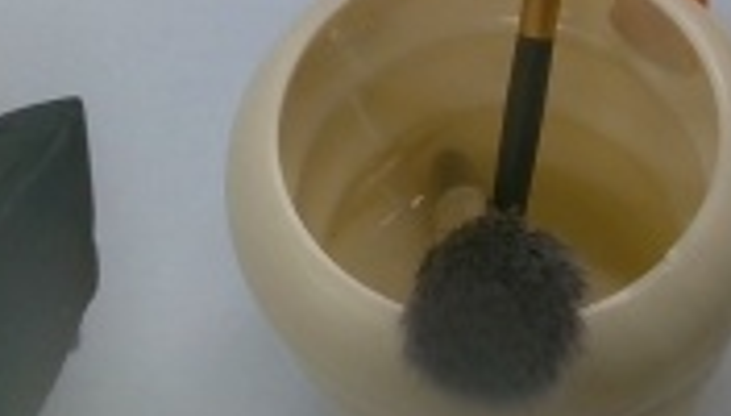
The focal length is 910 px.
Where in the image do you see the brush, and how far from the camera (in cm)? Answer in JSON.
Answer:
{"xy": [508, 222], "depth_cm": 11.9}

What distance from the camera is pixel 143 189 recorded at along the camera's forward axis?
0.282 metres

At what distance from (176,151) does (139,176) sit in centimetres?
1.4

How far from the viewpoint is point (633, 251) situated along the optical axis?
228 millimetres

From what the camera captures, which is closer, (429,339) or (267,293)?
(429,339)

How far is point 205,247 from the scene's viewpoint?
10.62 inches

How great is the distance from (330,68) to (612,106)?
6.8cm

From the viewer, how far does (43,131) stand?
0.286 ft

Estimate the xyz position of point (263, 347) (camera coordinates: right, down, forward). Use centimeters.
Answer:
(-2.8, 3.7, 25.3)

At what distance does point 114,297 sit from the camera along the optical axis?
26.6 centimetres

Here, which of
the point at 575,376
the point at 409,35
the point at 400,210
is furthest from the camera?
the point at 400,210

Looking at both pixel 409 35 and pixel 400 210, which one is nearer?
pixel 409 35

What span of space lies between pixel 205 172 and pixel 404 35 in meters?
0.107

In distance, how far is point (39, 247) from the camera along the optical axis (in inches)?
3.26

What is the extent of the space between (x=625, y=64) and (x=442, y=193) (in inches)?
2.79

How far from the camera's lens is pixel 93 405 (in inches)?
9.94

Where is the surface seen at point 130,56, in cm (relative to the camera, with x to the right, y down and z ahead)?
(-8.1, -5.3, 30.7)

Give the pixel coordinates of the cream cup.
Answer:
(309, 222)

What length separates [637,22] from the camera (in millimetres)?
178
